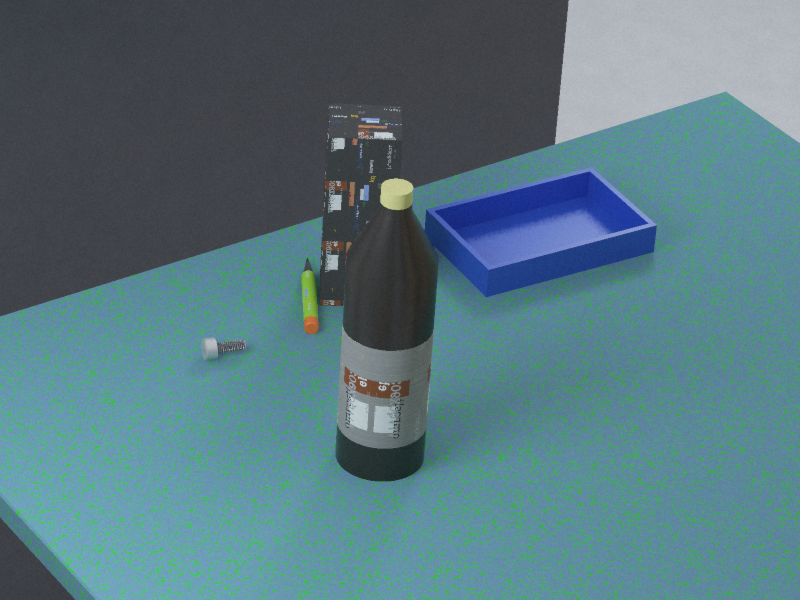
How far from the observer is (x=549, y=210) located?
12.010 feet

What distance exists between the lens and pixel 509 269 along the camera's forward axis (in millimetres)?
3509

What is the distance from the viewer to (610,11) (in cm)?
582.6

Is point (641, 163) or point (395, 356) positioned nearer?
point (395, 356)

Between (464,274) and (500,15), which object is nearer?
(464,274)

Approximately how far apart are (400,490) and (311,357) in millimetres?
240

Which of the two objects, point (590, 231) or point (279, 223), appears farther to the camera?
point (279, 223)

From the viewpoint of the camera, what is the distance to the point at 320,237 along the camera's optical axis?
3.593 m

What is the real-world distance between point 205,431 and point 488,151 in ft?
3.359

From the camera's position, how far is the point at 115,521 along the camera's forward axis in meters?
3.152

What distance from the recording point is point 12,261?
151.09 inches

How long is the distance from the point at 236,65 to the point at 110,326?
562mm

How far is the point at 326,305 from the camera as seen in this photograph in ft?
11.423

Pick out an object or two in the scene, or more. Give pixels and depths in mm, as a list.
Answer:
- bottle (387,342): 3138 mm
- tray (539,231): 3623 mm

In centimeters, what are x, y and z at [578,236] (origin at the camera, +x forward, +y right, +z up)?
(361.9, 19.5, 7.0)

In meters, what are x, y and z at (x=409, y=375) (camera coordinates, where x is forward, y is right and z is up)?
(3.166, 0.009, -0.072)

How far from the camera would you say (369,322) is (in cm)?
313.1

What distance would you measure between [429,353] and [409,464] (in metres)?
0.123
